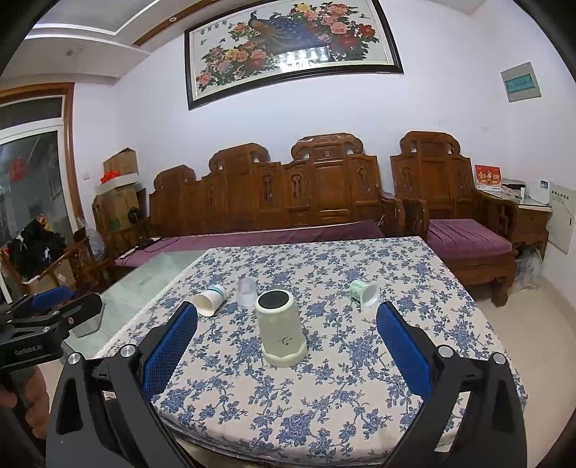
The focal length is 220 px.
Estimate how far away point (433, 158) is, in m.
1.279
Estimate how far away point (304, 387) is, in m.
0.326
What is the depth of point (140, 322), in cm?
53.6
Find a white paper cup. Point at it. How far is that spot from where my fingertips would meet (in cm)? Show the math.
Where the fingertips would meet: at (288, 303), depth ≈ 12.9 cm
White paper cup: at (207, 302), depth ≈ 54.8 cm
Forward = object depth - fingertip depth = 54.8 - 12.9 = 41.9 cm
Right of the fingertips ≈ -21.2 cm
Down from the fingertips ≈ 12.3 cm
Straight-line distance = sqrt(forward^2 + right^2 + down^2) = sqrt(41.9^2 + (-21.2)^2 + 12.3^2) = 48.5 cm
